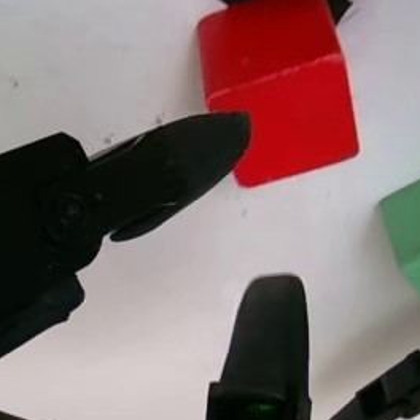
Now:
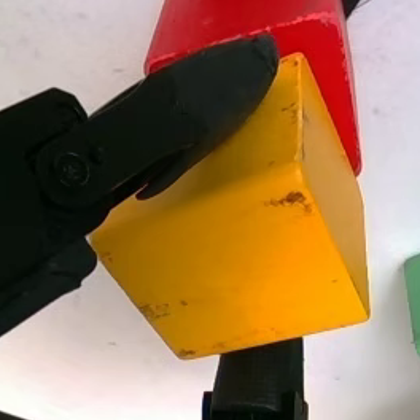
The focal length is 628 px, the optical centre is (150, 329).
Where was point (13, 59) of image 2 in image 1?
[71, 88]
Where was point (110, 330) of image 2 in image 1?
[146, 287]
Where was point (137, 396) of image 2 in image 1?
[168, 339]
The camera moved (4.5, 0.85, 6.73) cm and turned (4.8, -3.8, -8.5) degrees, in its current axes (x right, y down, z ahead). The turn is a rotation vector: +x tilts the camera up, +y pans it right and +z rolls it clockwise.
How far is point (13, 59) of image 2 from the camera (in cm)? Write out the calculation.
Match in image 1: (71, 88)
Lens distortion: small
Without the rotation = (71, 88) rotated by (-4.8, 3.8, 8.5) degrees = (146, 142)
Parallax in x = 146 - 13 = 133 px
Pixels from centre = 146 - 150 = -4 px
Depth = (focal length · move right - pixels from centre · move ahead) / parallax = (628 · 4.5 - (-4) · 6.73) / 133 = (2826 - (-26.92)) / 133 = 2852.92 / 133 = 21.5 cm
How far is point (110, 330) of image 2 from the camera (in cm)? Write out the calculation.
Match in image 1: (146, 287)
Lens distortion: small
Without the rotation = (146, 287) rotated by (-4.8, 3.8, 8.5) degrees = (190, 342)
Parallax in x = 190 - 110 = 80 px
Pixels from centre = 190 - 150 = 40 px
Depth = (focal length · move right - pixels from centre · move ahead) / parallax = (628 · 4.5 - 40 · 6.73) / 80 = (2826 - 269.2) / 80 = 2556.8 / 80 = 32.0 cm
